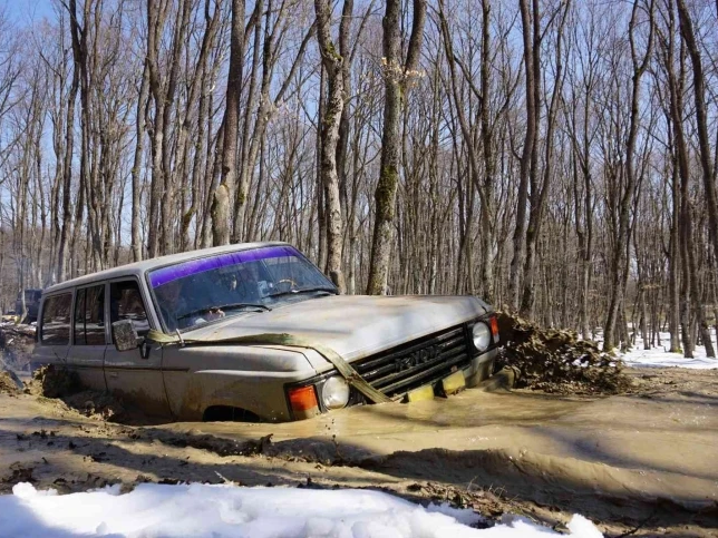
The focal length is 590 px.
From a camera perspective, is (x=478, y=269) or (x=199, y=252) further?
(x=478, y=269)

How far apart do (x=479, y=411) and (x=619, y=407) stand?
0.93 metres

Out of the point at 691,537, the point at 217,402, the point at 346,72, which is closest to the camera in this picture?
the point at 691,537

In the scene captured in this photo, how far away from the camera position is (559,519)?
7.53 feet

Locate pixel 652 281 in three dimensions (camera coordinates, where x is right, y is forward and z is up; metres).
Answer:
(18.93, 38.37, -0.79)

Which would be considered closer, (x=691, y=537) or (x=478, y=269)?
(x=691, y=537)

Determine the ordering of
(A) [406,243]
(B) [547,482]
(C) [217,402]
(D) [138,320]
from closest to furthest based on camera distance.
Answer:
(B) [547,482] < (C) [217,402] < (D) [138,320] < (A) [406,243]

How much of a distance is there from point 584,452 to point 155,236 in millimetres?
15839

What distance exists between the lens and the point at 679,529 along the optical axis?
7.41 ft

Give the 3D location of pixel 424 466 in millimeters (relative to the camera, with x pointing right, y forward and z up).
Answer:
(313, 2840, -949)

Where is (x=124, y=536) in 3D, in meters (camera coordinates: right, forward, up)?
(-0.81, 2.03, -0.93)

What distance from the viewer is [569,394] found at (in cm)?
452

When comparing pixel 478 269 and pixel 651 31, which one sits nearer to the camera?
pixel 651 31

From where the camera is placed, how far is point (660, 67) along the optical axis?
21413 millimetres

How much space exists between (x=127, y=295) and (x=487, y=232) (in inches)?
518

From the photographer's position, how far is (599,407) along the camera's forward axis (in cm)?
395

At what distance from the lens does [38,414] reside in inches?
179

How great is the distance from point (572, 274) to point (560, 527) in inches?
1486

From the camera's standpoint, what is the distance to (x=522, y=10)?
14469 millimetres

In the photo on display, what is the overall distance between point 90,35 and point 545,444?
2121 cm

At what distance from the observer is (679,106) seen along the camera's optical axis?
1613cm

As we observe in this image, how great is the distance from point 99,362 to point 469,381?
3.11 m

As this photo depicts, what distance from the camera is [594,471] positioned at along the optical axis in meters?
2.65
